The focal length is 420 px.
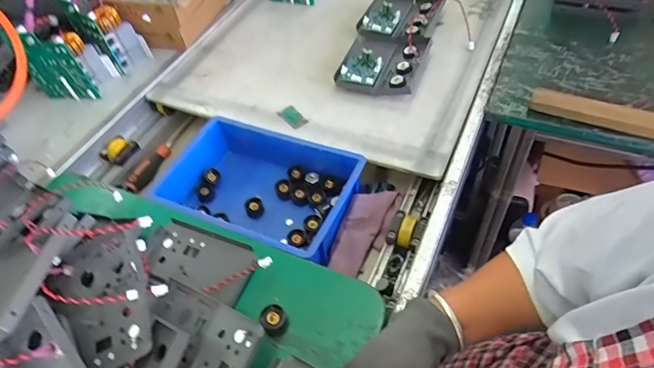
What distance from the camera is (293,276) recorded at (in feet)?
1.792

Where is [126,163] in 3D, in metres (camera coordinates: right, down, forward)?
(-0.370, -0.038, 0.777)

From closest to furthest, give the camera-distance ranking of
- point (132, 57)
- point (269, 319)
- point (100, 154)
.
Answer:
point (269, 319) → point (100, 154) → point (132, 57)

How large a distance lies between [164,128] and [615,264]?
0.773 m

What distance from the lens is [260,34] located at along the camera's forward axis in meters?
0.930

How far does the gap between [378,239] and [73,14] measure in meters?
0.719

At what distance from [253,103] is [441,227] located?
41.7 cm

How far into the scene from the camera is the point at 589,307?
298 mm

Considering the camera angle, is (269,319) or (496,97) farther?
(496,97)

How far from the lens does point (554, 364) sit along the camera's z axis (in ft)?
1.053

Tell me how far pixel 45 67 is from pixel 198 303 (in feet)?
1.967

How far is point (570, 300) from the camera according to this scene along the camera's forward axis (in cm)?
34.7

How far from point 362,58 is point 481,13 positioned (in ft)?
0.968

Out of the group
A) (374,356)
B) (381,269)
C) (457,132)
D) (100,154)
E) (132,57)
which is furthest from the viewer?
(132,57)

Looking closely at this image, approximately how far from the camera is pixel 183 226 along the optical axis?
59.0cm

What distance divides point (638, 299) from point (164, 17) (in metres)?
0.876

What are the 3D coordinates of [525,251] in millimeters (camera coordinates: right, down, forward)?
(193, 65, 409)

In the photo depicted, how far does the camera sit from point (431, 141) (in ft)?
2.231

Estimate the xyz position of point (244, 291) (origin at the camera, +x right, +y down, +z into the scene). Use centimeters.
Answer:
(-10.3, 13.5, 52.7)

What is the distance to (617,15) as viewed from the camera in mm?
788

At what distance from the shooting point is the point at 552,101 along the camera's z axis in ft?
2.185

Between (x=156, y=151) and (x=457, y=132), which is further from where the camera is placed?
(x=156, y=151)

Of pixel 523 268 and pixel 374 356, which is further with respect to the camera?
pixel 523 268
